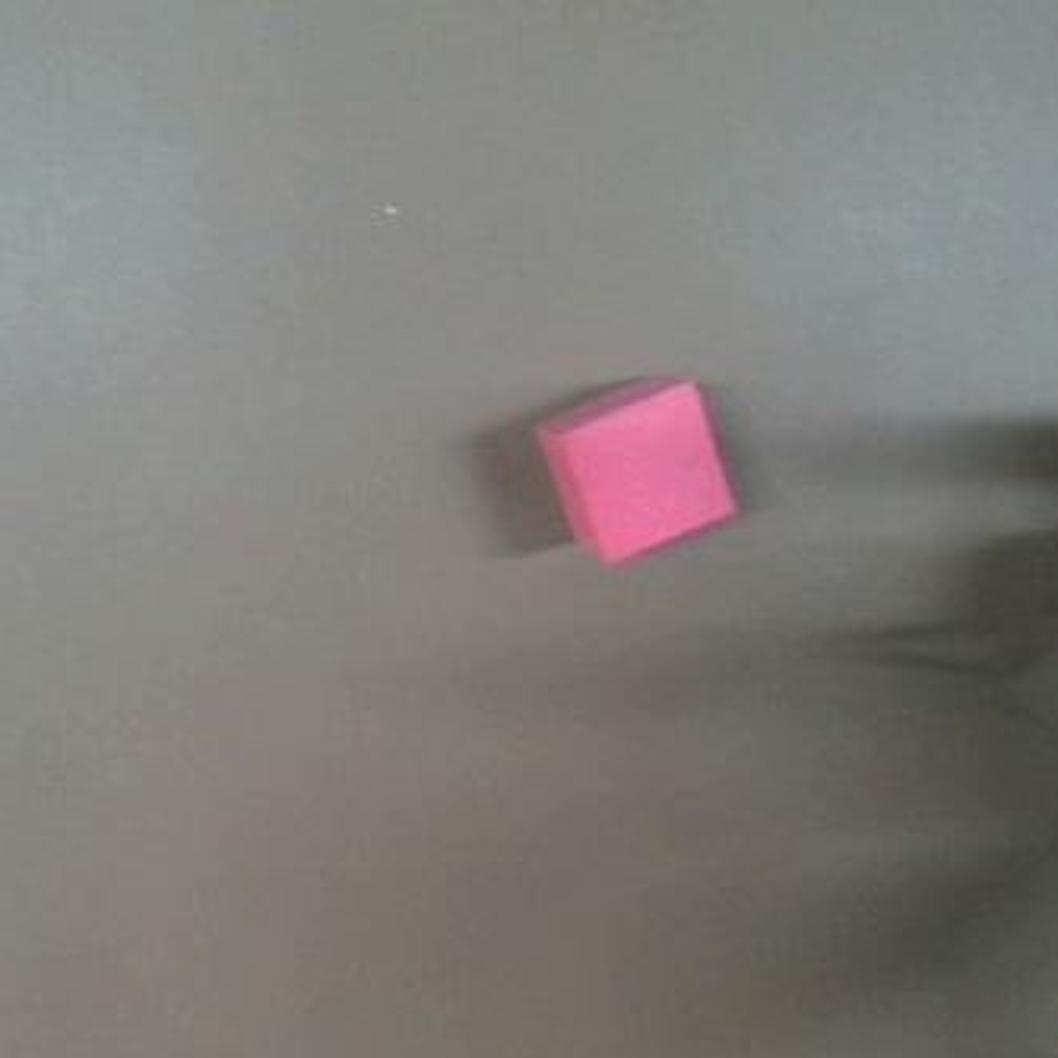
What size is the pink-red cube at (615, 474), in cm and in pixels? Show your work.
Physical size ~ 6.6 cm
Opposite edges: (562, 494), (711, 440)
Apparent size = sqrt((711 - 562)**2 + (494 - 440)**2) = 158 px
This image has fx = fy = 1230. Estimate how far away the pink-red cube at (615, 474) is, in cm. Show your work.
Distance from the camera = focal length * physical size / apparent size = 1230 * 6.6 / 158 = 51.4 cm
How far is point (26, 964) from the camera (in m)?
0.620
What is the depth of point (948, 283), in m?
0.557
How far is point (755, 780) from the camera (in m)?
0.618
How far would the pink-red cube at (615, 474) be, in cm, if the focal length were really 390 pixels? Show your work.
Distance from the camera = focal length * physical size / apparent size = 390 * 6.6 / 158 = 16.3 cm
